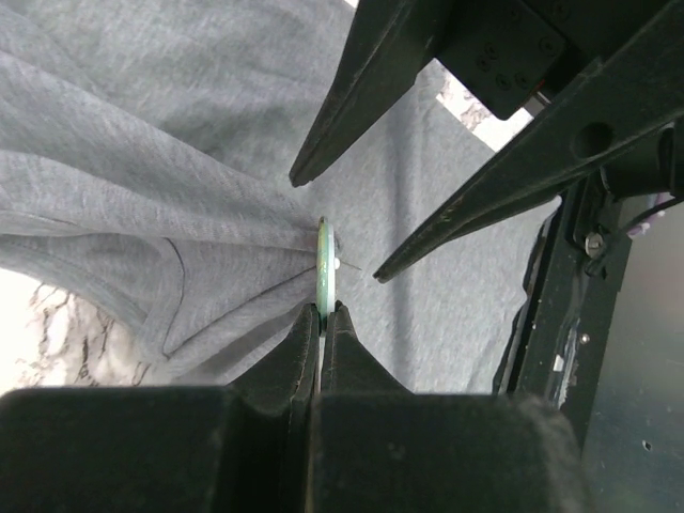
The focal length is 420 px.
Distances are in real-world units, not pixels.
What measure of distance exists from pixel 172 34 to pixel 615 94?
8.91 inches

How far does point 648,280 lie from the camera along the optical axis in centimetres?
50.3

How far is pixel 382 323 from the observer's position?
12.05 inches

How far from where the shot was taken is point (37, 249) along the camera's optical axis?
198mm

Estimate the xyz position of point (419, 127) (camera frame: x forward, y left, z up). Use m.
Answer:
(0.325, -0.058, 0.104)

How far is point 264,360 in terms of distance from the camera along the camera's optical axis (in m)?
0.094

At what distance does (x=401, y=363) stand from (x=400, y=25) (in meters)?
0.246

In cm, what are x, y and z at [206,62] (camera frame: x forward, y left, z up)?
(24.0, 8.0, 11.5)

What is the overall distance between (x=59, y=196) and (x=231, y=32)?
0.144 metres

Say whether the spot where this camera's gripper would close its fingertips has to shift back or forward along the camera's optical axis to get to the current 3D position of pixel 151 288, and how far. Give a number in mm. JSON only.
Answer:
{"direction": "forward", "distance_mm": 66}

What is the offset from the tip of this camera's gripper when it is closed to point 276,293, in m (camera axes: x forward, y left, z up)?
(0.037, 0.024, 0.005)

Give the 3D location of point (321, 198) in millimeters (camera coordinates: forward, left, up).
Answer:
(281, 16, 42)

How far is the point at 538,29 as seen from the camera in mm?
123

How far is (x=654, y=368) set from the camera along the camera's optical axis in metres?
0.511

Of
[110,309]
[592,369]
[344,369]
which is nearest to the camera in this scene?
[344,369]

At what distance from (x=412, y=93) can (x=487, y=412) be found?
1.063ft

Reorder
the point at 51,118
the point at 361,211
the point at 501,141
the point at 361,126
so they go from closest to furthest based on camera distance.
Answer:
the point at 361,126
the point at 51,118
the point at 361,211
the point at 501,141

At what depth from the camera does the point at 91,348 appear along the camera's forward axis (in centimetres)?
21.7

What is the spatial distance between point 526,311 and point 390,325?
0.538 ft

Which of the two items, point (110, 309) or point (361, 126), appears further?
point (110, 309)

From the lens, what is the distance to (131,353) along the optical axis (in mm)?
226

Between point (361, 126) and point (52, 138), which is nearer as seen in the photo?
point (361, 126)

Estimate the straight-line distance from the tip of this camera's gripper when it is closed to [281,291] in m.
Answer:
0.042

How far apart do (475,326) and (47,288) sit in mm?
300

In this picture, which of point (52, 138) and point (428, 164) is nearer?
point (52, 138)

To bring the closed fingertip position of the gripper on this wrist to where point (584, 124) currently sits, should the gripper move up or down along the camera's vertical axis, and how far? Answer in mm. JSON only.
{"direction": "up", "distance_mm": 52}

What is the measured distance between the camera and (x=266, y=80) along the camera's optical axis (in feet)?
0.854
